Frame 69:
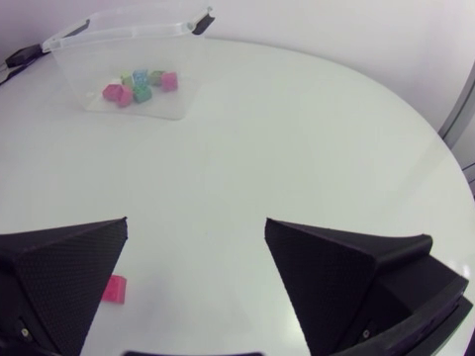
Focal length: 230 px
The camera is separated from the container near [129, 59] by 27.3cm.
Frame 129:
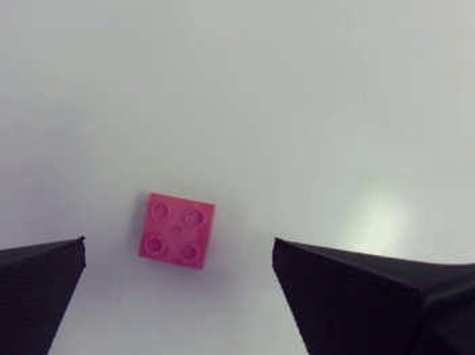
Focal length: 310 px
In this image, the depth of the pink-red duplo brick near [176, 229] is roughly 13.7cm.
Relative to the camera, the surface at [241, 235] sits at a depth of 15.9cm.
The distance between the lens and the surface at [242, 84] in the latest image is 16.9cm.
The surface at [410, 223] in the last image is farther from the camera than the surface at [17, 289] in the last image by 10.9cm.
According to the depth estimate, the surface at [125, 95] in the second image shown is 16.6cm from the camera.
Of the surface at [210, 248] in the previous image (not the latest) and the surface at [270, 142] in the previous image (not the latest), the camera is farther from the surface at [270, 142] in the previous image (not the latest).
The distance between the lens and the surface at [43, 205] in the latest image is 15.5cm.
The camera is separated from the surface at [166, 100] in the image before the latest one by 33.4cm.
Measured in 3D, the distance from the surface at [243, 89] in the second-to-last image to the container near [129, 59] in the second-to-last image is 23.3cm.
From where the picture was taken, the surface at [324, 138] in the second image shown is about 16.7cm away.
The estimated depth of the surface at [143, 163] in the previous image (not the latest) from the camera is 30.8cm.
